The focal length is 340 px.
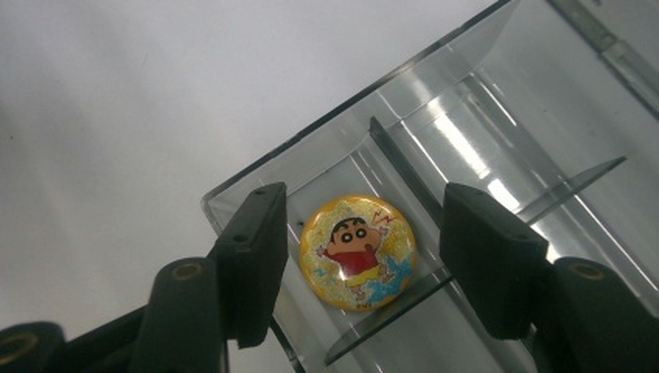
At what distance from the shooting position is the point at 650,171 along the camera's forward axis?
0.131 m

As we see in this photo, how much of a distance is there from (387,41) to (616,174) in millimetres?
108

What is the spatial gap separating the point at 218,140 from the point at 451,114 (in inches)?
4.04

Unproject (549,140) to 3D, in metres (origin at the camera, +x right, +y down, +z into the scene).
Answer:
(0.089, -0.018, 0.135)

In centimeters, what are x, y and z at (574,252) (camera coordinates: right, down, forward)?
(9.3, 2.5, 12.8)

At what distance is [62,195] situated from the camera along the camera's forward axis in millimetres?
155

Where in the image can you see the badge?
(358,252)

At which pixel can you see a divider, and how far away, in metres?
[401, 306], 0.124 metres

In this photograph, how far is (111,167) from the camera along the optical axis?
0.510ft

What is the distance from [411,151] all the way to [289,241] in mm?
63

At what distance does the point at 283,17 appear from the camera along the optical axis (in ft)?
0.529

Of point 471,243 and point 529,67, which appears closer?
point 471,243

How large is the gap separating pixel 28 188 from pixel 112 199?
43mm

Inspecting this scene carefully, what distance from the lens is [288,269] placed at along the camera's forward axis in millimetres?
138

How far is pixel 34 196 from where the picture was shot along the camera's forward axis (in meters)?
0.156

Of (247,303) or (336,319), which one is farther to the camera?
(336,319)

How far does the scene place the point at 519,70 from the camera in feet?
0.468

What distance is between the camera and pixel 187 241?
145mm

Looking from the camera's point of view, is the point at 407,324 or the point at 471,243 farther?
the point at 407,324
